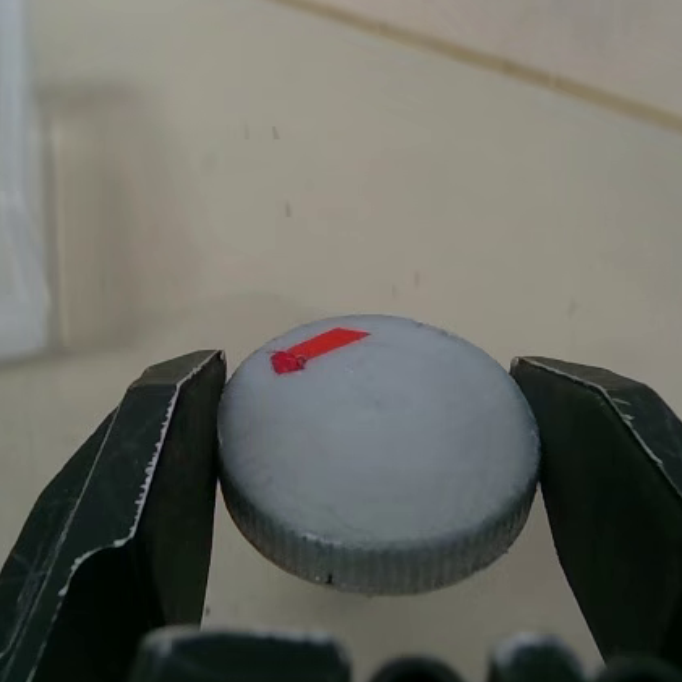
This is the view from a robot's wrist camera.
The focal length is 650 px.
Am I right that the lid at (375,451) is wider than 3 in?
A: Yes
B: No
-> B: No
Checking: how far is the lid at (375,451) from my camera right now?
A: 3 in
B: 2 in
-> A: 3 in
